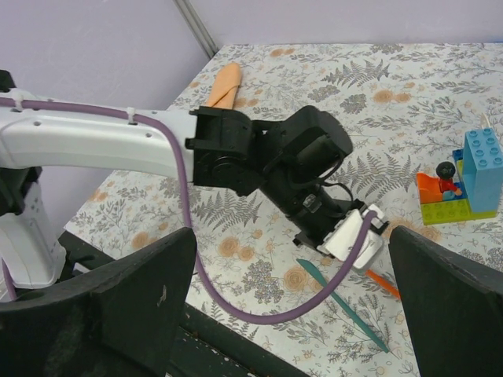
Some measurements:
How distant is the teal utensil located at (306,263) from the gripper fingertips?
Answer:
Approx. 0.393 m
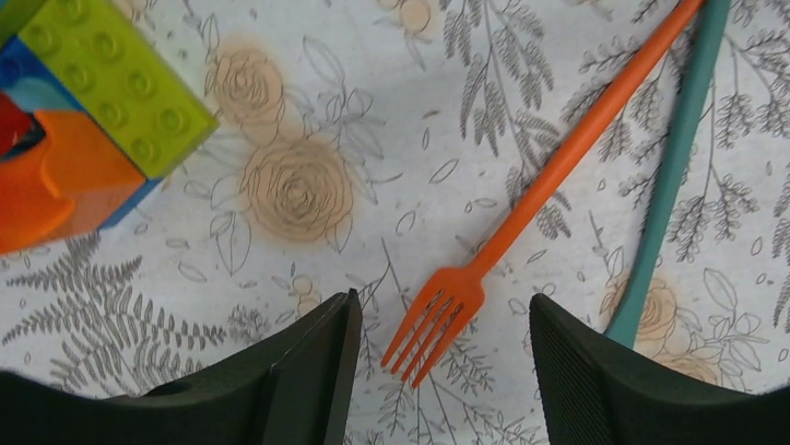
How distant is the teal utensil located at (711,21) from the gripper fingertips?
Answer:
Approx. 0.128 m
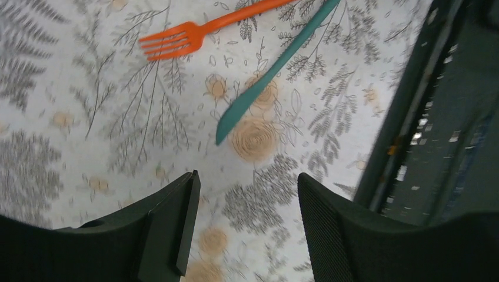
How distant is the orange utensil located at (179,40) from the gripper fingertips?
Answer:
Approx. 0.128 m
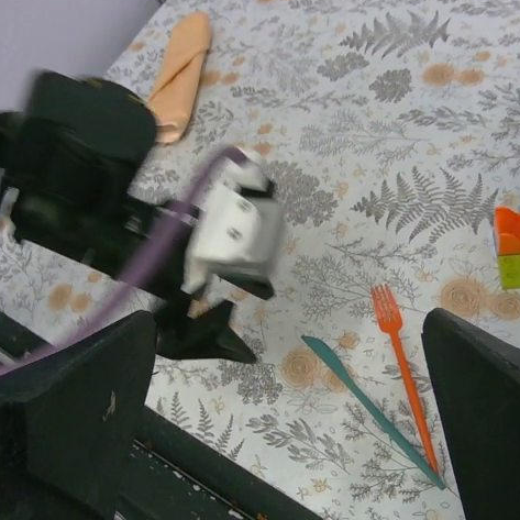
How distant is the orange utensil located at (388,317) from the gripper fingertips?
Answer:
Approx. 0.334 m
